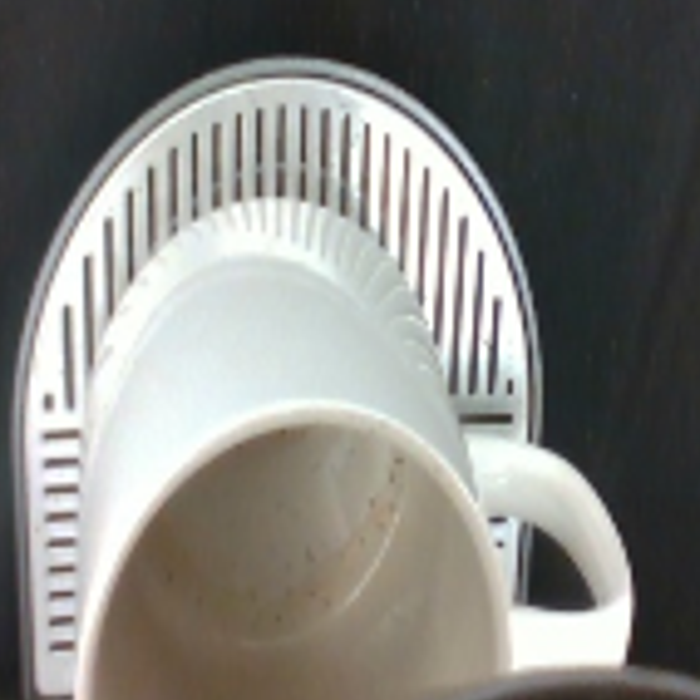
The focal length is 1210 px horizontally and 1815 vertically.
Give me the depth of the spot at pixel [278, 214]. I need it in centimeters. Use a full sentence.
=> The estimated depth of the spot at pixel [278, 214] from the camera is 31.4 centimeters.
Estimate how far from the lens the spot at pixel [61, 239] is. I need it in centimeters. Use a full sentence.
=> The spot at pixel [61, 239] appears at a camera distance of 32.0 centimeters.
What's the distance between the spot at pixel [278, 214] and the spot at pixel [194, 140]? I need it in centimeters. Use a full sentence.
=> The spot at pixel [278, 214] and the spot at pixel [194, 140] are 2.6 centimeters apart.
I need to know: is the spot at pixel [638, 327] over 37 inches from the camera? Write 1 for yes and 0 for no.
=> 0
